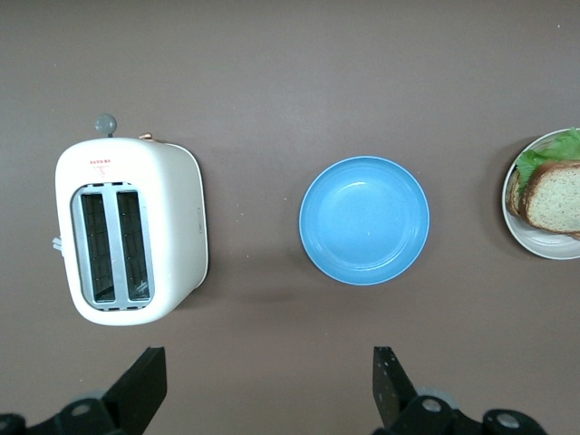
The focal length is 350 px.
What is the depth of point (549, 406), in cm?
59.4
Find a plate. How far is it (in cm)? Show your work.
Location: (365, 208)
Edges: (299, 220), (429, 220)
Apparent span = 429 - 299 = 130 px
Physical span ≈ 19.8 cm
Distance = focal length · physical span / apparent span = 350 · 19.8 / 130 = 53.3 cm
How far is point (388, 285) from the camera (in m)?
0.571
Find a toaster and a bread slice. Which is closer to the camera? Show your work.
Toaster: at (131, 208), depth ≈ 41.4 cm
Bread slice: at (548, 207), depth ≈ 51.4 cm
Comparison: 41.4 < 51.4
Closer to the camera: toaster
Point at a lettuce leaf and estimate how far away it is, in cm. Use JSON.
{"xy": [565, 147], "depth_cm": 50.3}
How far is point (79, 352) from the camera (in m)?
0.592
